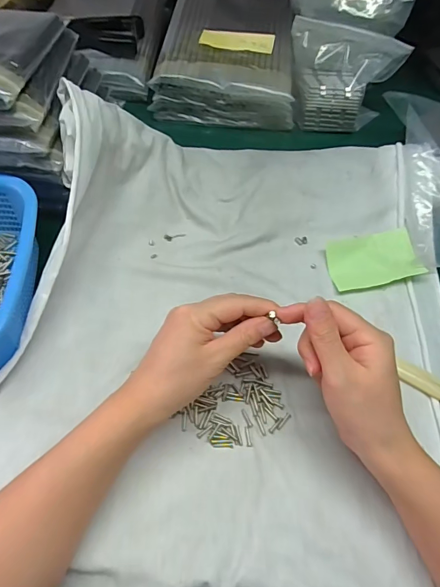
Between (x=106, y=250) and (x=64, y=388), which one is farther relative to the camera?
(x=106, y=250)

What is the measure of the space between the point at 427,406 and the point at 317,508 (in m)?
0.137

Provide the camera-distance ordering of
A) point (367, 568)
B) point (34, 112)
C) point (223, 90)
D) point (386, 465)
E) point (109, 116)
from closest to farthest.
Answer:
point (386, 465) → point (367, 568) → point (34, 112) → point (109, 116) → point (223, 90)

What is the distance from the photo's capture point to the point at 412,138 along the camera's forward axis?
0.449m

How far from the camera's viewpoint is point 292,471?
0.321m

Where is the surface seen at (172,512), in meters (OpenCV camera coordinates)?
(-0.037, 0.171, 0.306)

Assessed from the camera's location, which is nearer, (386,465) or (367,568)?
(386,465)

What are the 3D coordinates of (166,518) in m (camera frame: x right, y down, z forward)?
(-0.042, 0.174, 0.304)

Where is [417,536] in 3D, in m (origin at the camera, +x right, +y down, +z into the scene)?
(0.138, 0.170, 0.274)

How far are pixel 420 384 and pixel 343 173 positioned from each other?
24.8cm

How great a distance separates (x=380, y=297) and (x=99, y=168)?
318 mm

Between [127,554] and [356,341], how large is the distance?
0.230 m

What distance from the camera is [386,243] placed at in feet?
1.429

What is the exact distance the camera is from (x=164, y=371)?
274 mm

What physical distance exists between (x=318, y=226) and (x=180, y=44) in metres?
0.308

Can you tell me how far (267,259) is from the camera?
43.4cm

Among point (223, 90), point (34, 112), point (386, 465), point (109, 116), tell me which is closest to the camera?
point (386, 465)

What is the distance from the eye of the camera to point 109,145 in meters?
0.394

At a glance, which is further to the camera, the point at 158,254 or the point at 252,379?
the point at 158,254

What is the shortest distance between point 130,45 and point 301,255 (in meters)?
0.382

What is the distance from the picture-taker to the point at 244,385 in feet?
1.178

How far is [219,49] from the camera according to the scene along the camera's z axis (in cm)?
52.0

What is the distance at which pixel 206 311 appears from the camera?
28.4 centimetres
